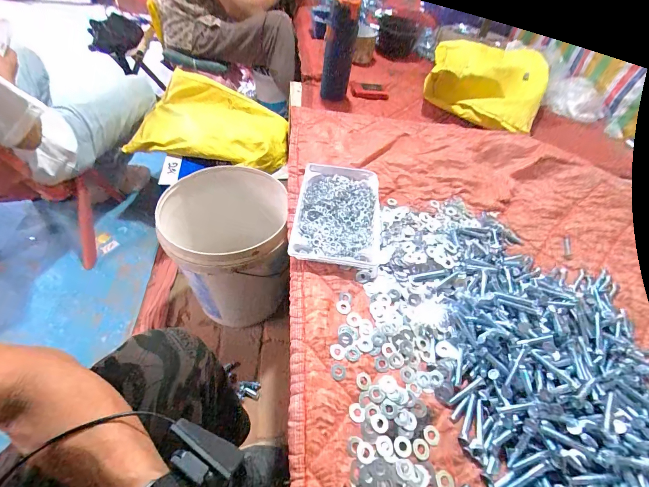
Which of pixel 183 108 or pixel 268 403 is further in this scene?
pixel 183 108

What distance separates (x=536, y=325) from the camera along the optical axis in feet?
1.433

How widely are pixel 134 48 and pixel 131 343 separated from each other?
1.137 m

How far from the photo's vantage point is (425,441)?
37.9 cm

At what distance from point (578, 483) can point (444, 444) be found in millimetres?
135

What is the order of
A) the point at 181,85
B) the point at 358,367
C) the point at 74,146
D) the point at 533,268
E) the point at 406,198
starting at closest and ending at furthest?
the point at 358,367
the point at 533,268
the point at 406,198
the point at 74,146
the point at 181,85

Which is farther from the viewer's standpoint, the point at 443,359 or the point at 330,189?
the point at 330,189

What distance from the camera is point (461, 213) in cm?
62.0

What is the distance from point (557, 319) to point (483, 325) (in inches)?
4.07

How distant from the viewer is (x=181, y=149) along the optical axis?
0.911m

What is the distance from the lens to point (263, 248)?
2.153ft

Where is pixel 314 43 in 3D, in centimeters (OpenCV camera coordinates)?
(-3.0, -59.2, 91.8)

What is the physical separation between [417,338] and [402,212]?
24.9 cm

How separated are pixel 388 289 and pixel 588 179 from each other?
52.7cm

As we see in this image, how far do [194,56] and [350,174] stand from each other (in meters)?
0.788

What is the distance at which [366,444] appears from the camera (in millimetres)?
372

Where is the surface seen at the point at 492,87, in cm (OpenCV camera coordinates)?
(45.1, -41.9, 83.1)

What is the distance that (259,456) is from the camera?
26.78 inches

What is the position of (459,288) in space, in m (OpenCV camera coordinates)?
(0.215, 0.071, 0.496)

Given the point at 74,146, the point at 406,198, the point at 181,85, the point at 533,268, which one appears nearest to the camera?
the point at 533,268

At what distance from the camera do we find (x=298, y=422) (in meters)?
0.382

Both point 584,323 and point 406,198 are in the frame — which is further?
point 406,198

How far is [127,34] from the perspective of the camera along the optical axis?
104.3cm
